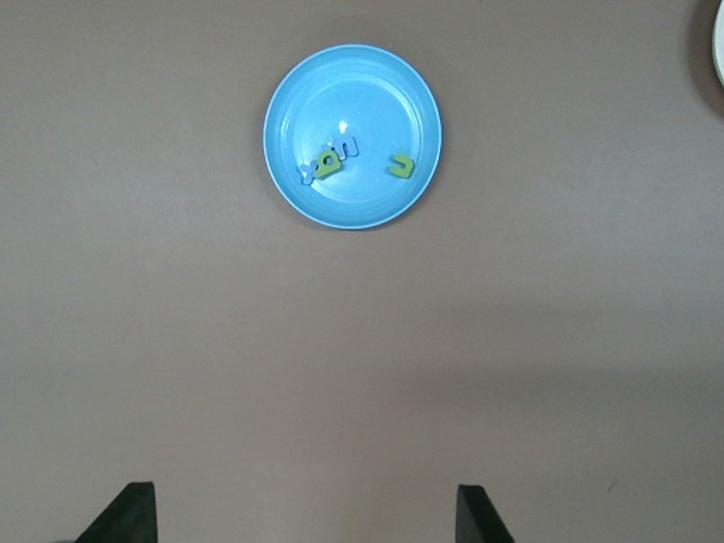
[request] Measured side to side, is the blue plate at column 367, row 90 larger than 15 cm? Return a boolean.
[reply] True
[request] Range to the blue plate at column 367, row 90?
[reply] Somewhere near 57.7 cm.
